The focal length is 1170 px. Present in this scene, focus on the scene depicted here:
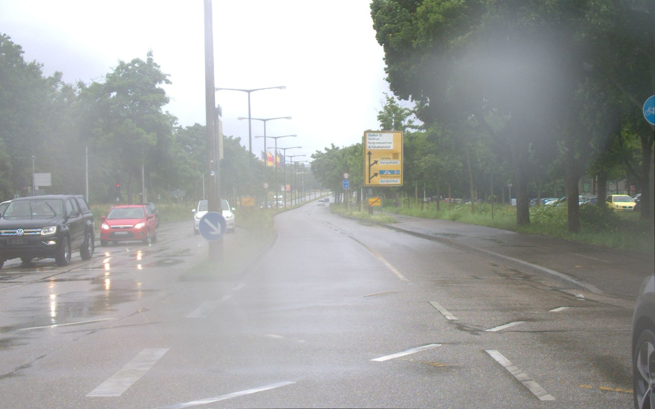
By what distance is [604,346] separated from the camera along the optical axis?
12352mm

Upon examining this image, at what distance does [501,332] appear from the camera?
44.5 feet

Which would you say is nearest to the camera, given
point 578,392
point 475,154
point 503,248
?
point 578,392

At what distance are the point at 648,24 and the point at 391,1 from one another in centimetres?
2212

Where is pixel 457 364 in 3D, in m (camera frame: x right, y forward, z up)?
(1.21, 10.68, -1.49)

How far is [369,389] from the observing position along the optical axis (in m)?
9.15

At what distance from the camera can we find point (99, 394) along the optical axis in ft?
29.4

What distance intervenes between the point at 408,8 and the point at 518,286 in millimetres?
29096

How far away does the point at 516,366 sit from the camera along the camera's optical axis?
35.0 ft

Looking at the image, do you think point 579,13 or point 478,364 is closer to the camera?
point 478,364

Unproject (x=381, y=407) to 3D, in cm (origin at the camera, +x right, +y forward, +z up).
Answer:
(40, 838, -148)

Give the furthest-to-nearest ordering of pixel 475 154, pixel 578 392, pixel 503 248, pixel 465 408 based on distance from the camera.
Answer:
pixel 475 154 > pixel 503 248 > pixel 578 392 > pixel 465 408

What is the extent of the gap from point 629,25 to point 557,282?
30.0 ft

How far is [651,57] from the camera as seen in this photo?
32.9 meters

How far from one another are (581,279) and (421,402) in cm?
1470

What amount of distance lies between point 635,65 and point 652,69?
0.53 m

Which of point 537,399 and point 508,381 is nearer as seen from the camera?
point 537,399

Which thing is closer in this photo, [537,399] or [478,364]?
[537,399]

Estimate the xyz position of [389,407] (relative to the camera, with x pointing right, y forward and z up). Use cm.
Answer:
(46, 841, -148)

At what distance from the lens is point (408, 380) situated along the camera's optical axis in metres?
9.64

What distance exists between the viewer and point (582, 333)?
13463 mm

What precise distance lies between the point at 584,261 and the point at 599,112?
882 centimetres

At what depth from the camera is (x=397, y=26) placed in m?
48.7
